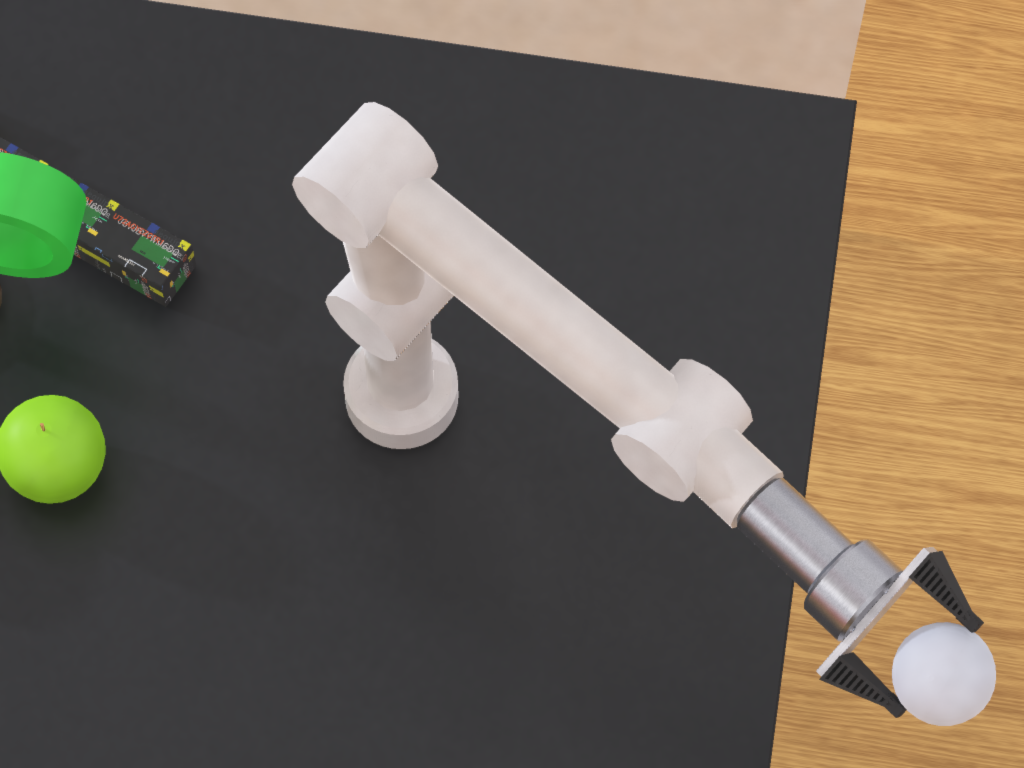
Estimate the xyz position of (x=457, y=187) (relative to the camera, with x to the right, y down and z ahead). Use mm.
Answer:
(-43, -153, 2312)

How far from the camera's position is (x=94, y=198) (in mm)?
2266

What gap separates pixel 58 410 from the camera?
2159mm

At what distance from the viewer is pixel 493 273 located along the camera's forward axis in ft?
6.315

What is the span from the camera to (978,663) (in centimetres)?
188.4

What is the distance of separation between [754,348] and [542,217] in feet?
0.643

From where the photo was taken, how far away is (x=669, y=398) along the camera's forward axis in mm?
1953

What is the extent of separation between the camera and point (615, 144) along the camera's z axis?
2.327m

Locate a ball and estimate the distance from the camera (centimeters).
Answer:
(943, 674), 187.8 centimeters

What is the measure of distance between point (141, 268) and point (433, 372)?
9.35 inches

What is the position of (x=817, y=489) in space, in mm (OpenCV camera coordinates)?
(318, 110, 3083)

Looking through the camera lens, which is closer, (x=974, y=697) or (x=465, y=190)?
(x=974, y=697)

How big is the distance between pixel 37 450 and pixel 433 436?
0.964 ft

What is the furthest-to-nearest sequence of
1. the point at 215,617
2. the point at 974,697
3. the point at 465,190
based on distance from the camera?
the point at 465,190
the point at 215,617
the point at 974,697

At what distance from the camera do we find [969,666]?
1880 millimetres

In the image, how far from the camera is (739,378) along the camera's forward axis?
224.7cm

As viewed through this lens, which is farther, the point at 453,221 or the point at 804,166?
the point at 804,166

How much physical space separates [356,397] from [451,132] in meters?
0.254
